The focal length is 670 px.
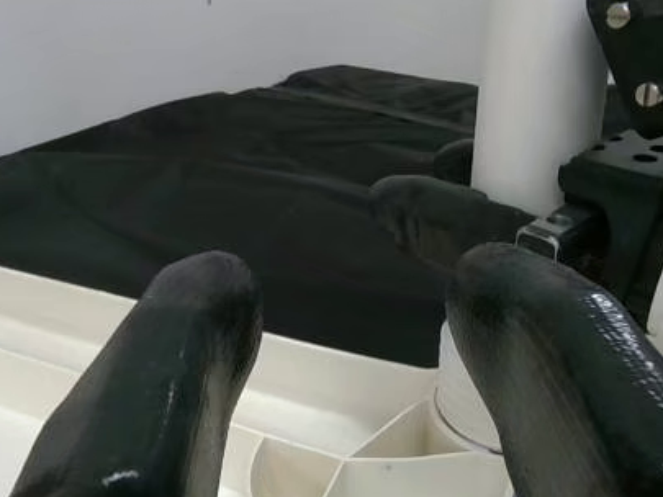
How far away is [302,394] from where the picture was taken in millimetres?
290

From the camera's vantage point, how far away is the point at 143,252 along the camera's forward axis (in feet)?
1.42

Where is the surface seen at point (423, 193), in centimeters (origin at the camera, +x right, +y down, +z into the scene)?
(2.7, -1.7, 20.3)

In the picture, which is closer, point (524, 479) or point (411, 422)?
point (524, 479)

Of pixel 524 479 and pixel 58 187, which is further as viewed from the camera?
pixel 58 187

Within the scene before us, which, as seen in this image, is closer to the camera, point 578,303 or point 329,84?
point 578,303

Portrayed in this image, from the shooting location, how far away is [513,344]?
8.0cm

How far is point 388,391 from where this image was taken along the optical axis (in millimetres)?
272

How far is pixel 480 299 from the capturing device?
0.09 meters

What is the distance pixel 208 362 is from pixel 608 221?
13.0 cm

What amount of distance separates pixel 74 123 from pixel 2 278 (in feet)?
0.89

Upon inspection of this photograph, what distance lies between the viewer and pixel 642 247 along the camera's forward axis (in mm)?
163

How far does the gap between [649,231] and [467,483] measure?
0.11 metres

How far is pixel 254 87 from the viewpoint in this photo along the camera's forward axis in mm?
725

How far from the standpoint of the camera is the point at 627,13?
147mm

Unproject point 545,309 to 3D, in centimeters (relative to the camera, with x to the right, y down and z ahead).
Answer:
(2.4, 0.7, 7.7)

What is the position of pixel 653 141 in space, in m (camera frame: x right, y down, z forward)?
(0.082, -0.027, 0.173)

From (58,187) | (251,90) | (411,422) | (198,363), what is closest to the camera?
(198,363)

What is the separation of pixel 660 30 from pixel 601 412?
108mm

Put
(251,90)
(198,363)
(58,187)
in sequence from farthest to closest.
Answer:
(251,90) > (58,187) > (198,363)

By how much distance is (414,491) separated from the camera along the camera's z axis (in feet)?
0.76

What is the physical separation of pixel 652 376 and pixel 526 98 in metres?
0.13

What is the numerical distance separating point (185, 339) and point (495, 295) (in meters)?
0.04
